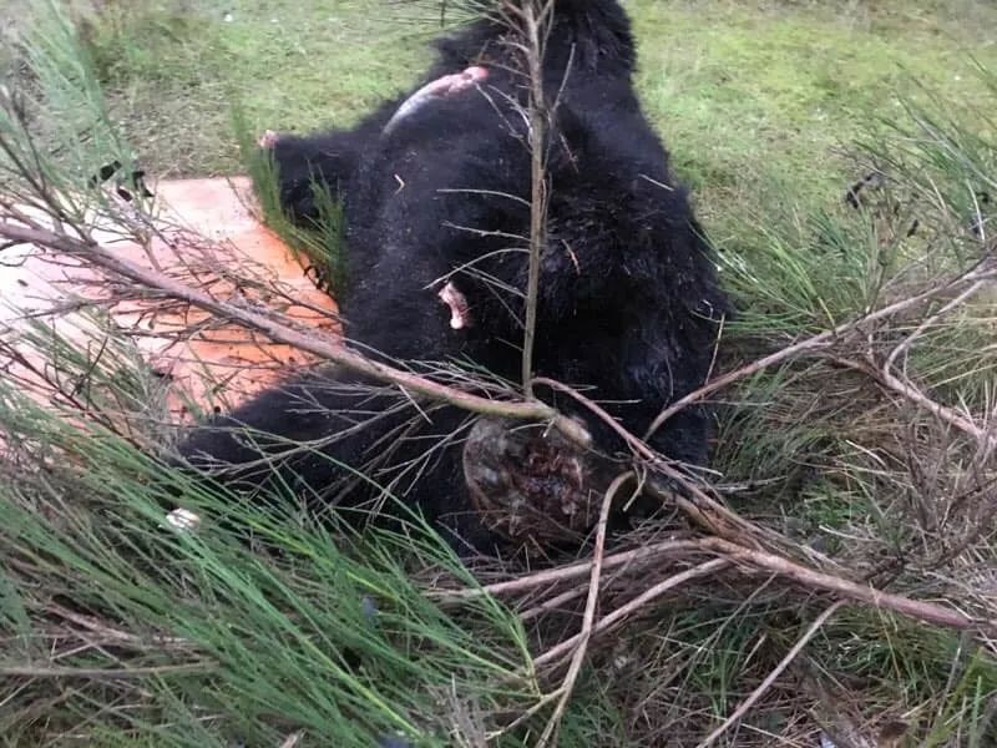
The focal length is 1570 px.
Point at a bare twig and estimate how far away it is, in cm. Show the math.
Pixel: (571, 570)
Edges: (434, 597), (698, 542)
Size in pixels = √((698 − 434)² + (597 − 542)²) = 270 px
Physical size ≈ 37.0 cm
Depth = focal length × physical size ÷ size in pixels = 1570 × 37.0 ÷ 270 = 215.1 cm
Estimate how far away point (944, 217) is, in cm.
256.9
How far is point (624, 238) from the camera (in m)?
2.23
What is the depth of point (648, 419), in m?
2.33
